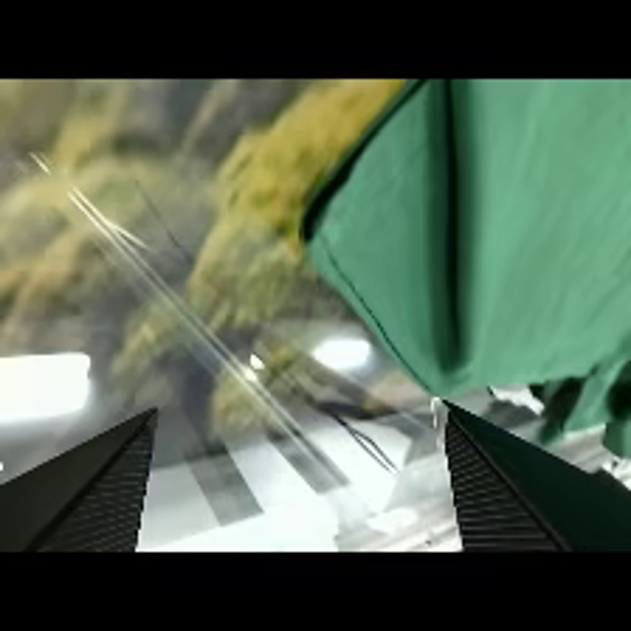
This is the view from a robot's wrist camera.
### which is nearer, the spot at pixel x=145, y=116 or the spot at pixel x=269, y=254
Reply in plain English.
The spot at pixel x=145, y=116 is in front.

### what depth is the spot at pixel x=283, y=170 at
Reply in plain English.
Its depth is about 20.0 centimeters.

### depth of the spot at pixel x=342, y=201
Reply in plain English.
The camera is 21.6 centimeters from the spot at pixel x=342, y=201.

### i need the depth for the spot at pixel x=528, y=429
Reply in plain English.
Depth: 53.3 centimeters.

### Which is the more faraway one, the spot at pixel x=488, y=246 or the spot at pixel x=308, y=500? Reply in plain English.
The spot at pixel x=308, y=500 is farther.

### What's the as-the-crow-flies distance from the spot at pixel x=342, y=201 to the spot at pixel x=528, y=429? Reply in plain English.
It's about 37.9 centimeters.

